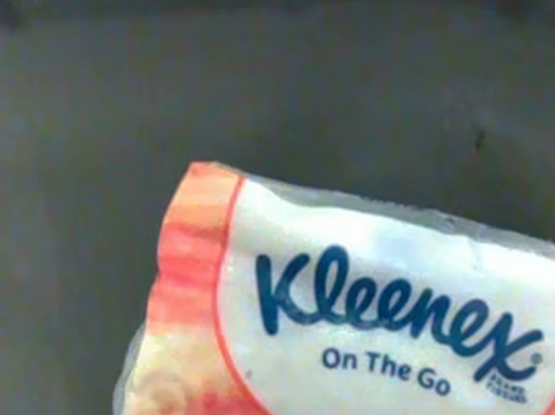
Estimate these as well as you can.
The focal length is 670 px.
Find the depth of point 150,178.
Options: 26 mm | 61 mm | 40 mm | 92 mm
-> 92 mm
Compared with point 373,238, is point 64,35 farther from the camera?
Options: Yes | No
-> Yes
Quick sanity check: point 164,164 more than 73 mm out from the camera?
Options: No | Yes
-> Yes
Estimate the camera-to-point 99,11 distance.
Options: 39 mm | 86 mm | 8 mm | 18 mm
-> 86 mm
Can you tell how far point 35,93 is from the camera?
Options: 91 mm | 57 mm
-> 91 mm
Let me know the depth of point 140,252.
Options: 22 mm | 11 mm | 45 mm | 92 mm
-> 92 mm
